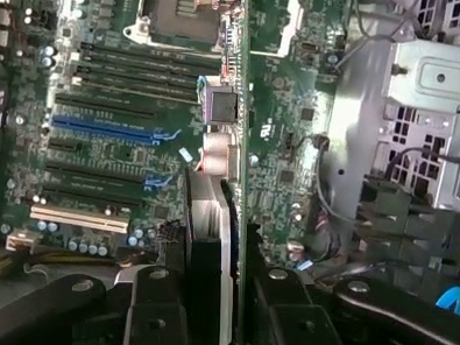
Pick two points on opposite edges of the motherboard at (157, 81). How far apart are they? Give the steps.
Real size ≈ 29.5 cm
Opposite edges: (0, 55), (331, 110)
Size in the image = √((331 − 0)² + (110 − 55)²) = 336 px
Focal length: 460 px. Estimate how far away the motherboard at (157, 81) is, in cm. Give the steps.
Depth = focal length × real size ÷ size in the image = 460 × 29.5 ÷ 336 = 40.4 cm
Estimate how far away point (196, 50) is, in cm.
40.2
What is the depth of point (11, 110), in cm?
40.5
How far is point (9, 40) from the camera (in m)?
0.391
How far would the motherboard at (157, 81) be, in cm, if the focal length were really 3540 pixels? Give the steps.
Depth = focal length × real size ÷ size in the image = 3540 × 29.5 ÷ 336 = 310.8 cm
